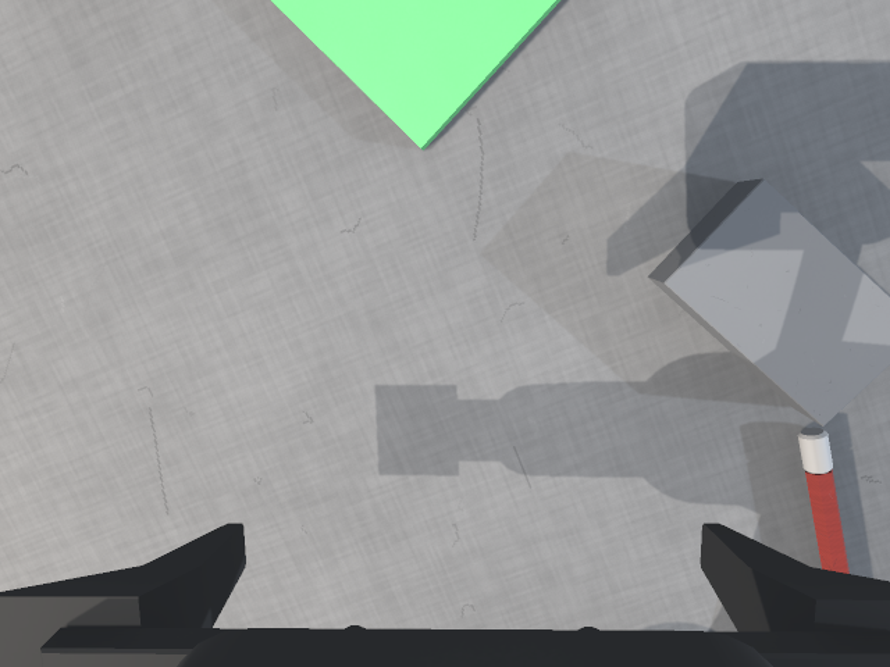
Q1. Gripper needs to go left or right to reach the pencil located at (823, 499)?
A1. Right

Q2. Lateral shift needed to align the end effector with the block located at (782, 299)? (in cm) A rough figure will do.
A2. 9cm right

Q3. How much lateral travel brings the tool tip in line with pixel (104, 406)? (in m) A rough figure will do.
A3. 0.13m left

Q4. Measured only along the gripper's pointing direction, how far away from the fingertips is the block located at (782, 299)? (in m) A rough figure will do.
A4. About 0.06m

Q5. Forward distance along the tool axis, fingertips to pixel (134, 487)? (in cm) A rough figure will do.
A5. About 8cm

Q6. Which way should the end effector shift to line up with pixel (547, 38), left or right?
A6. Right

